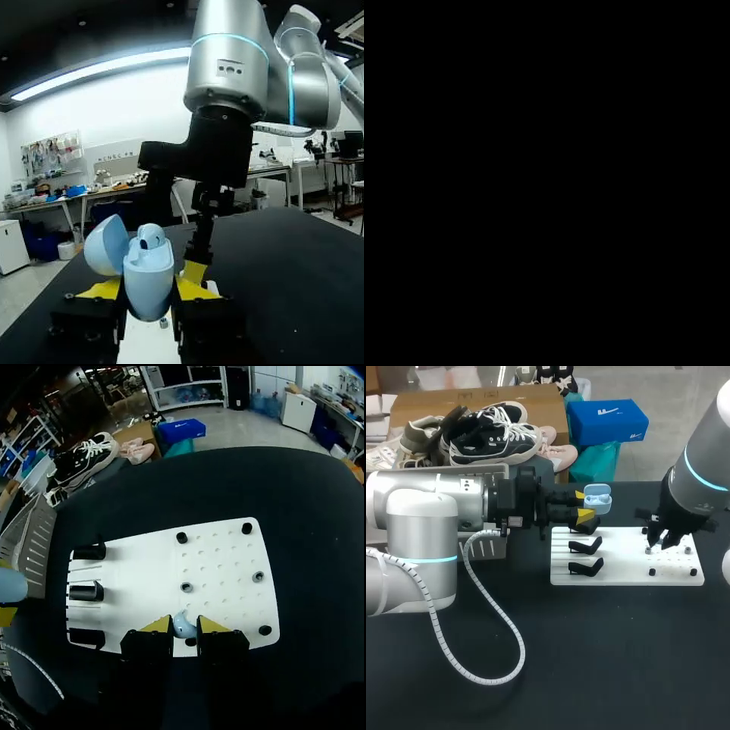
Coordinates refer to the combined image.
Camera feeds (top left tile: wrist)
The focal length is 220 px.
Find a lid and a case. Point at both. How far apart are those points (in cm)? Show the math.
Lid: at (106, 246), depth ≈ 9.9 cm
Case: at (147, 274), depth ≈ 9.2 cm
Offset in the image plane ≈ 2.2 cm
Depth offset = 9.9 - 9.2 = 0.7 cm
Straight-line distance = √(offset in the image plane² + depth offset²) = √(2.2² + 0.7²) = 2.3 cm
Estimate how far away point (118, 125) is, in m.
3.100
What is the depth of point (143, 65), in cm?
292.8
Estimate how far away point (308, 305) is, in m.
0.211
